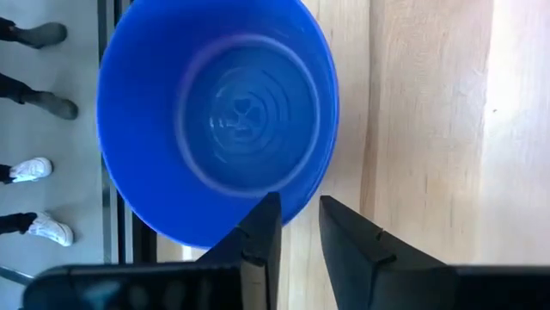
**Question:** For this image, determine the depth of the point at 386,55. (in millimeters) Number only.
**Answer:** 134

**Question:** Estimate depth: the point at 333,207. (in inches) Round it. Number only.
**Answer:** 4

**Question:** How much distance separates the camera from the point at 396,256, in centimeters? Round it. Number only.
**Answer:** 6

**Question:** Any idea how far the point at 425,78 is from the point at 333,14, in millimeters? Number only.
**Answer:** 56

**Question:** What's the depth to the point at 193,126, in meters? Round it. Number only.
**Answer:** 0.17

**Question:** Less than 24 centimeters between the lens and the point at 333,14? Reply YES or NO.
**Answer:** YES.

